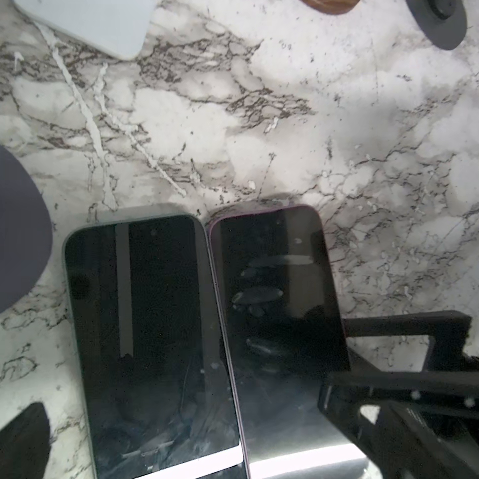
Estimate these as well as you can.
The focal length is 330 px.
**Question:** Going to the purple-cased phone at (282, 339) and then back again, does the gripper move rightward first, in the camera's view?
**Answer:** yes

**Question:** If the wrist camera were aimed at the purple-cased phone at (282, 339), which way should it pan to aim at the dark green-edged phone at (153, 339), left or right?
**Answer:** left

